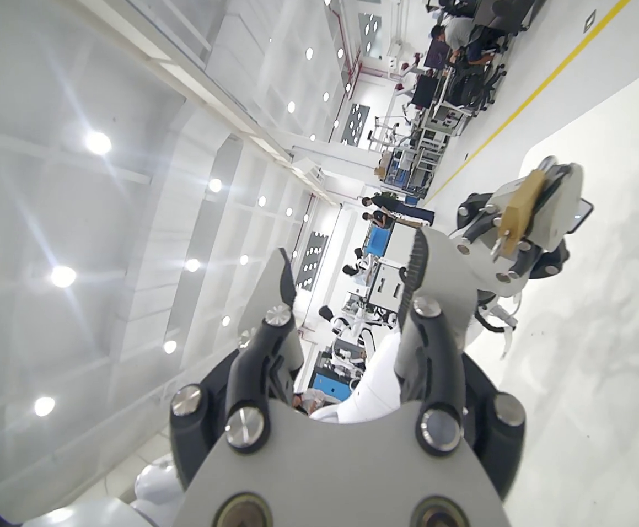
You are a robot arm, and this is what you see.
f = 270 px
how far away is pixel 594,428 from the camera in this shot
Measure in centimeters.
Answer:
around 22.6cm
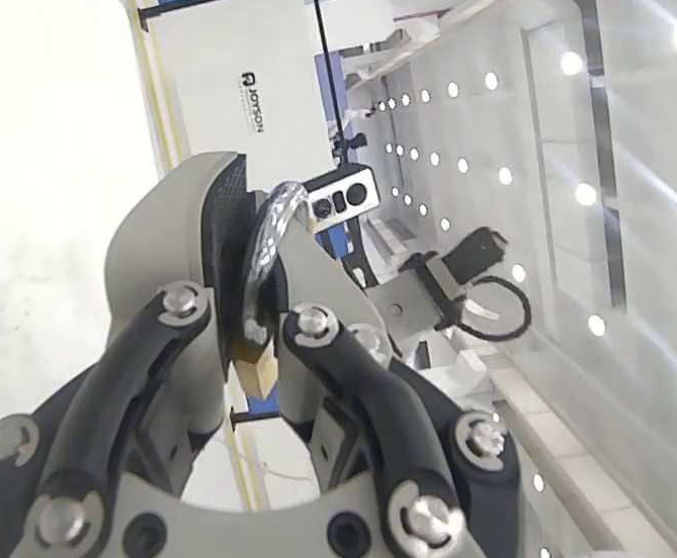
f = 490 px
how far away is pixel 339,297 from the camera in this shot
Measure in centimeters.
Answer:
around 11.2cm
